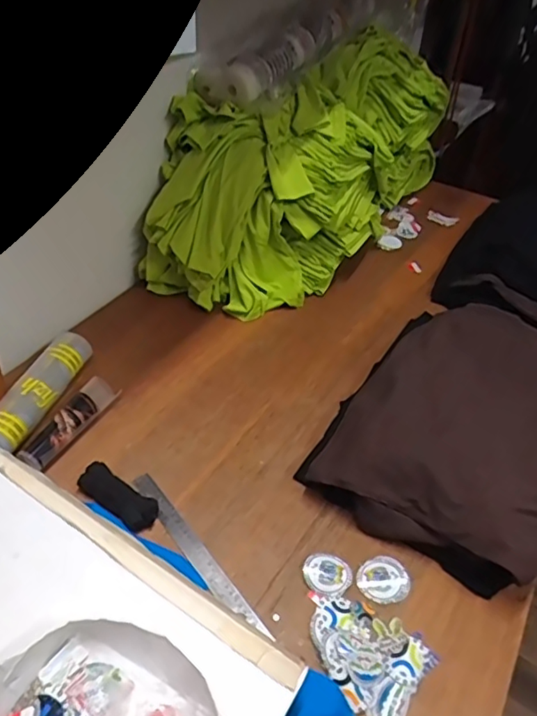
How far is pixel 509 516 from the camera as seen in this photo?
764 millimetres

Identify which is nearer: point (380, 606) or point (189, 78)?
point (380, 606)

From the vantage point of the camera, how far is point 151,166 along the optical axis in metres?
1.139

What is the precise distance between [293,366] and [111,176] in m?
0.537

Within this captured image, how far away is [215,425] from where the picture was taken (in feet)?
3.051

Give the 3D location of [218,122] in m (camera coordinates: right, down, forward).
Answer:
(-0.097, -0.453, 1.071)

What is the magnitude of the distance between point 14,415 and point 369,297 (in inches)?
28.52

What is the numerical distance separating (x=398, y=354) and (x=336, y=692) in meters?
0.542

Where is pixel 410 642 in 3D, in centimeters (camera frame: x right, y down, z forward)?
(17.5, 35.2, 68.7)

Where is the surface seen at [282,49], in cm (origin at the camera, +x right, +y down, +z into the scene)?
(2.9, -63.1, 113.7)

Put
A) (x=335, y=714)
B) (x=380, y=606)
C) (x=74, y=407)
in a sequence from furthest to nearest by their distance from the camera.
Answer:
(x=74, y=407) > (x=380, y=606) > (x=335, y=714)

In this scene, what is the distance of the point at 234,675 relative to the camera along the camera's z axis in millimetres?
506

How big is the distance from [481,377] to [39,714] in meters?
0.831

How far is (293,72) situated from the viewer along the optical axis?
1130mm

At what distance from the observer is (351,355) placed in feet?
3.601

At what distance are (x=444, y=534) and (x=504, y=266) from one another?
63.7 cm

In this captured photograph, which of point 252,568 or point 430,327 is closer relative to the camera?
point 252,568

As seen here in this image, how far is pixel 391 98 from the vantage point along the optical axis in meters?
1.313

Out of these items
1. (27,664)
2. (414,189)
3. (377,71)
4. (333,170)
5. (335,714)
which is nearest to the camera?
(27,664)

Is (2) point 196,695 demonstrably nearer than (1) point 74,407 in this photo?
Yes

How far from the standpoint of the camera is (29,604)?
53.8 centimetres

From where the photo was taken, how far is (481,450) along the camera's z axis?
2.782 feet

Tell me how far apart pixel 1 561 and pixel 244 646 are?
26.0 cm
